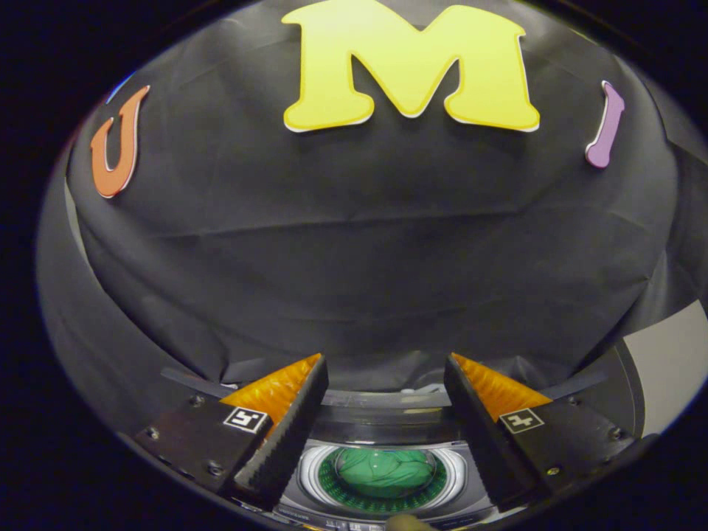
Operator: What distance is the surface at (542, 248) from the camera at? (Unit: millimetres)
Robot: The surface at (542, 248) sits about 401 mm away.
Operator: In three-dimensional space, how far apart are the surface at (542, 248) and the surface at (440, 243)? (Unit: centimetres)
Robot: I get 25.8 cm.
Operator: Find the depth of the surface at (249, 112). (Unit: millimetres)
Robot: The camera is 242 mm from the surface at (249, 112).
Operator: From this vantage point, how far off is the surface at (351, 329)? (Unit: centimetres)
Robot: The surface at (351, 329) sits about 64.3 cm away.
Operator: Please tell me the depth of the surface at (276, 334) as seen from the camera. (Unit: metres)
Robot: 0.680 m or so.
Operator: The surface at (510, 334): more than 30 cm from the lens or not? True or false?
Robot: True
